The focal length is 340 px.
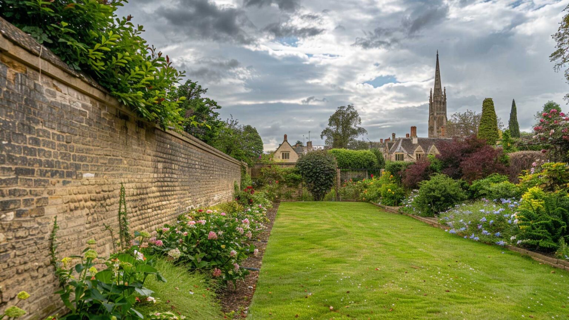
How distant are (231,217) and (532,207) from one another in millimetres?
7161

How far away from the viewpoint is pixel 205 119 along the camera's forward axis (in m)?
20.8

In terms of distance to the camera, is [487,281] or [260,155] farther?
[260,155]

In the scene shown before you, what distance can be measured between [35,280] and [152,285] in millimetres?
1057

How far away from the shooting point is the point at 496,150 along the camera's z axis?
1327 centimetres

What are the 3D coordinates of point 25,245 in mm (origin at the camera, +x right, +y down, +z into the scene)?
(-2272, 746, 3010)

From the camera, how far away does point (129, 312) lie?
2859 millimetres

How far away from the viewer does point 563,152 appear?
412 inches

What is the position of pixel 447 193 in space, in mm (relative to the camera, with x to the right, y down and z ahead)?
(5879, 1221, 12352)

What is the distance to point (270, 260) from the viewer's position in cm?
667

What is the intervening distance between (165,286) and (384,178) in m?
17.1

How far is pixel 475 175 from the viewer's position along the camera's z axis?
12.9 m

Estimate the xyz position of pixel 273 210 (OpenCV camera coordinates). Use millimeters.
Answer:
(-521, 2395, 16359)

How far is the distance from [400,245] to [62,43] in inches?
294

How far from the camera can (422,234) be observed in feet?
30.9

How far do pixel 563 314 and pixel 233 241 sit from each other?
4411 mm

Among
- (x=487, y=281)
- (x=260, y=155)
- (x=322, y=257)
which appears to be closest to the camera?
(x=487, y=281)

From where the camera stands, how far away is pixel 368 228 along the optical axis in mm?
10578

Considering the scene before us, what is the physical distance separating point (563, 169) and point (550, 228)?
339cm

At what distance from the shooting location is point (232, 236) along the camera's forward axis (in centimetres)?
561

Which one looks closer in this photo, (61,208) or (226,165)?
(61,208)

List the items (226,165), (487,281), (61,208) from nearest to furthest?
1. (61,208)
2. (487,281)
3. (226,165)

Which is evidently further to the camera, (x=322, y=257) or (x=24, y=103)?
(x=322, y=257)
